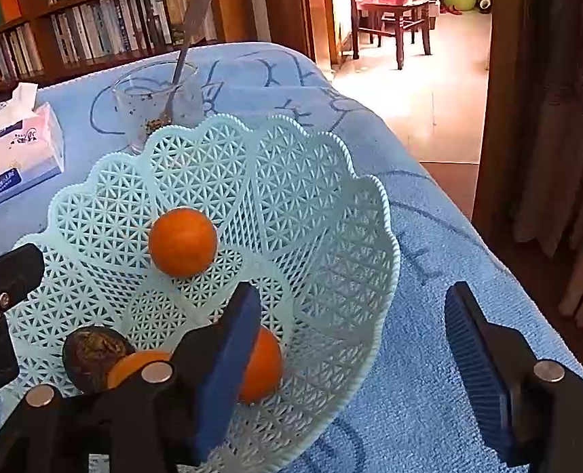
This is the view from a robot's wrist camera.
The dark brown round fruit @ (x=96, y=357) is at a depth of 184 millimetres.
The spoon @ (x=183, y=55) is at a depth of 324 millimetres.
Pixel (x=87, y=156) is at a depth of 375 millimetres.
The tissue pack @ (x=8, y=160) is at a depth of 325 millimetres.
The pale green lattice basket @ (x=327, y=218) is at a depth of 211 millimetres.
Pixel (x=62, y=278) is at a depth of 226 millimetres.
